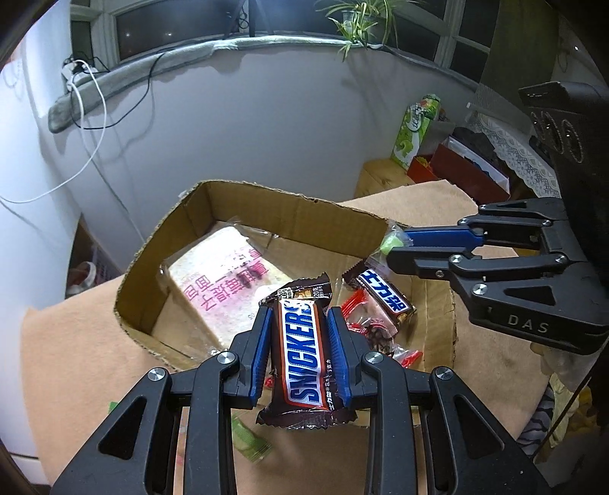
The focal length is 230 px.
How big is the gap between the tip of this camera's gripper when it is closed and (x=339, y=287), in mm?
107

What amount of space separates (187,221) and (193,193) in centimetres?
3.0

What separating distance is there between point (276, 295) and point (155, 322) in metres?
0.149

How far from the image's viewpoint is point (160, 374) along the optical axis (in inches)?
2.49

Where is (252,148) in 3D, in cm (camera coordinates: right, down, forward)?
(-13.2, -28.8, 59.3)

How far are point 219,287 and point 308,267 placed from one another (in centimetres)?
9.9

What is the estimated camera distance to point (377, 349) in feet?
0.533

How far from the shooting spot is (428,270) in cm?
11.6

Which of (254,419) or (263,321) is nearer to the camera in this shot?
(263,321)

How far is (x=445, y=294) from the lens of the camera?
0.174 meters

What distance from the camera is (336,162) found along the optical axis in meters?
0.767

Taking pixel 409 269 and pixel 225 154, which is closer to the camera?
pixel 409 269

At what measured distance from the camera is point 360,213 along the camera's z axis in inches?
8.24

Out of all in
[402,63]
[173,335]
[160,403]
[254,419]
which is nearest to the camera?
[160,403]

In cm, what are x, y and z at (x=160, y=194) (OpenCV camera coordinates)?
(-39.3, -16.4, 56.0)

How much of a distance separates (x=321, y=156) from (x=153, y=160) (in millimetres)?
509

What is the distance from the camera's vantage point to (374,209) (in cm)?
30.6

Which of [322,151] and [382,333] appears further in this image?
[322,151]

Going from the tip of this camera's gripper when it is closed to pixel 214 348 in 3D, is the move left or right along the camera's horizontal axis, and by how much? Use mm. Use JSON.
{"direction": "left", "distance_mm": 74}

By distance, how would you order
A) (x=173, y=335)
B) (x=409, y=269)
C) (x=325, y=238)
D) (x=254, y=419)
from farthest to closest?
1. (x=325, y=238)
2. (x=173, y=335)
3. (x=254, y=419)
4. (x=409, y=269)

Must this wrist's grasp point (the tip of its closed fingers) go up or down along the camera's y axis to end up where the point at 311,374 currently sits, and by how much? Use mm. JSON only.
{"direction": "down", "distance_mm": 17}

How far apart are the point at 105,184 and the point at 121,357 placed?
52.3 centimetres

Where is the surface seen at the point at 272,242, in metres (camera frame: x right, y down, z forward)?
(-0.031, -0.011, 0.255)

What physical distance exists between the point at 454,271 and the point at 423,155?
831mm

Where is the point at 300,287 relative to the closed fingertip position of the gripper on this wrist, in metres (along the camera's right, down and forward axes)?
(0.000, -0.016, -0.004)

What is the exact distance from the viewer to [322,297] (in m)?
0.122

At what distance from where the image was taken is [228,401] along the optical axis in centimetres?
6.6
